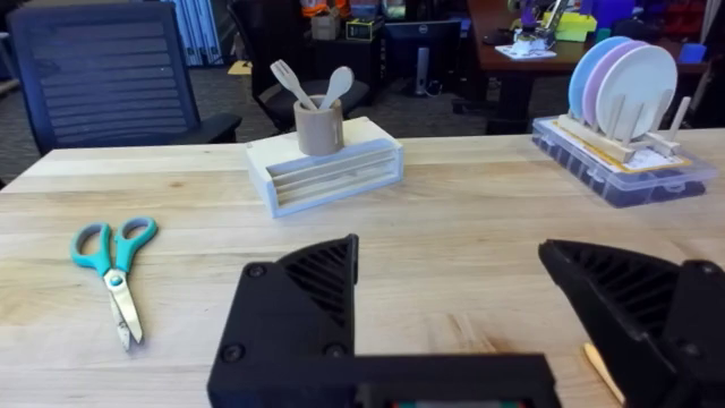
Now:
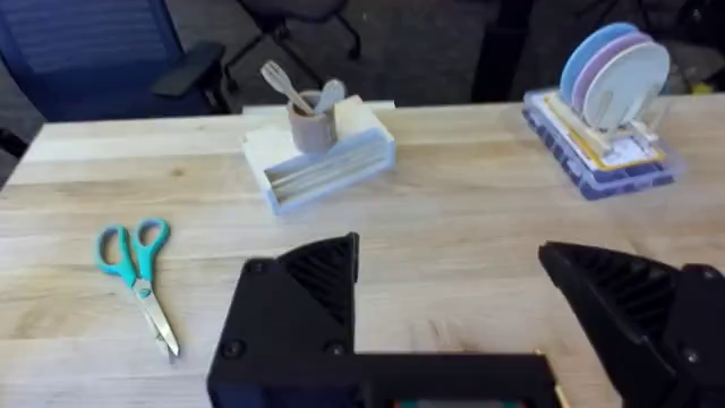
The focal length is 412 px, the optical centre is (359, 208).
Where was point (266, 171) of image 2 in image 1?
[268, 169]
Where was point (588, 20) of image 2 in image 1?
hidden
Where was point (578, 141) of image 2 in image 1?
[595, 151]
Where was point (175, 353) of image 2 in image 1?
[136, 339]
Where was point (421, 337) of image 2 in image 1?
[440, 331]
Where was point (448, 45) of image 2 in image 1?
hidden
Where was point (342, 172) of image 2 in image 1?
[348, 184]
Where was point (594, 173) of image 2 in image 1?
[618, 175]
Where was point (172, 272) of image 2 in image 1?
[153, 266]
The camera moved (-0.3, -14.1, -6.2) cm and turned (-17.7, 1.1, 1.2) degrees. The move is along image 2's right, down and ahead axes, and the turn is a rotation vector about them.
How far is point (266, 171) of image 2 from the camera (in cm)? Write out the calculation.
Match in image 1: (268, 169)
Lens distortion: small
Without the rotation = (268, 169) rotated by (17.7, -1.1, -1.2) degrees = (250, 34)
Shift in y = 34 - 171 = -137 px
Pixels from centre = 34 - 208 = -174 px
Depth = (focal length * move down - pixels from centre * move ahead) / shift = (412 * (-14.1) - (-174) * (-6.2)) / (-137) = (-5809.2 - 1078.8) / (-137) = -6888 / (-137) = 50.3 cm
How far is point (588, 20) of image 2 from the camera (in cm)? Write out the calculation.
Match in image 1: hidden, so can't triangulate
Depth ≈ 227.4 cm
